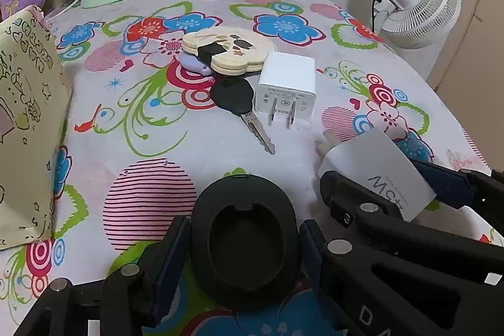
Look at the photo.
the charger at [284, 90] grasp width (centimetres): 4
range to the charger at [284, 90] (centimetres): 16
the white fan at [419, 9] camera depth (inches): 17
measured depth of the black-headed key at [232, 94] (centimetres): 18
